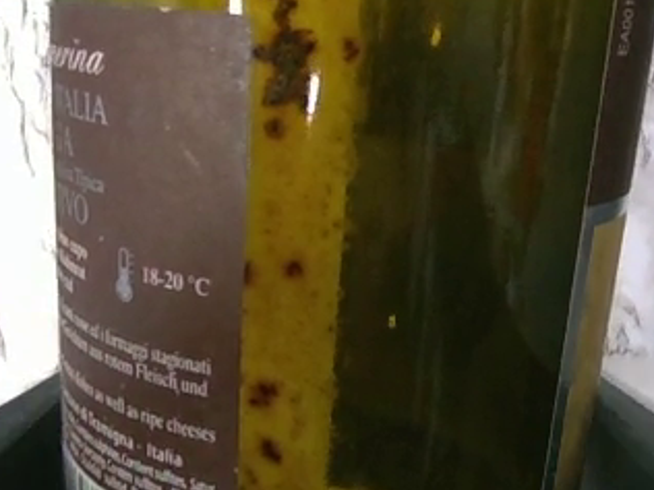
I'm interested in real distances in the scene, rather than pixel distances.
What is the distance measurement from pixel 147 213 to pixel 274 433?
26 mm

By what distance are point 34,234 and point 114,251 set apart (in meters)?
0.329

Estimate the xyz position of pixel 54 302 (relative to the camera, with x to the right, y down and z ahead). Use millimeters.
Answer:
(-127, 27, 386)

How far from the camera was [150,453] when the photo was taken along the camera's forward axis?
0.289ft

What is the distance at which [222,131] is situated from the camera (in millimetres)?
81

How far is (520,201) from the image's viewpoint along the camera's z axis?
83 mm

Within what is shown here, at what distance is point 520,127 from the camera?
8.1 cm

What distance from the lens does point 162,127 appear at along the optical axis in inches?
3.26

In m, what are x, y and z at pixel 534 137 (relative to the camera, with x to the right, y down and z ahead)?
(0.021, -0.011, 0.081)

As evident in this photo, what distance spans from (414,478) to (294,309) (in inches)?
0.92

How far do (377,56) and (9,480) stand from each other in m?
0.074

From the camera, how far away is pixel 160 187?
0.084 meters

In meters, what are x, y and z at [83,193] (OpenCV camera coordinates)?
(-0.026, -0.006, 0.090)

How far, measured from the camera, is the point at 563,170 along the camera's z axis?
84 millimetres

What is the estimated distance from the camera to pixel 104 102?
0.085 metres

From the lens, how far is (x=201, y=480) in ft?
0.283
